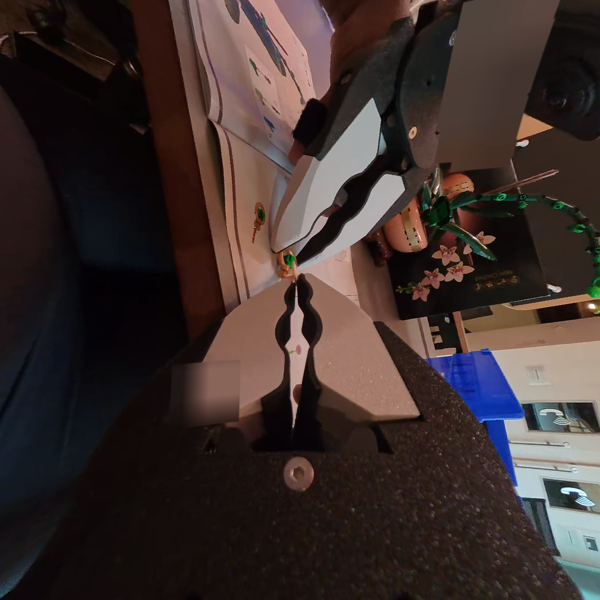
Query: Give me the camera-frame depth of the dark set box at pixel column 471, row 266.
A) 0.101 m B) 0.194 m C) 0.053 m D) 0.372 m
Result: D
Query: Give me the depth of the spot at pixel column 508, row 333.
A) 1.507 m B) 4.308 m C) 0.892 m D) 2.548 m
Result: B
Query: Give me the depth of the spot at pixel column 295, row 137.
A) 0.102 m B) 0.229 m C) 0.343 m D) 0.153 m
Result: D
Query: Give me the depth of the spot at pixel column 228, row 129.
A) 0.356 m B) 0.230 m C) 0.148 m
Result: C
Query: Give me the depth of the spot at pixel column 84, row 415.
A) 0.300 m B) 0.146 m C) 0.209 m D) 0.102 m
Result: B
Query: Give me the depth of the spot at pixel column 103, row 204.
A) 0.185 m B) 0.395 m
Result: A
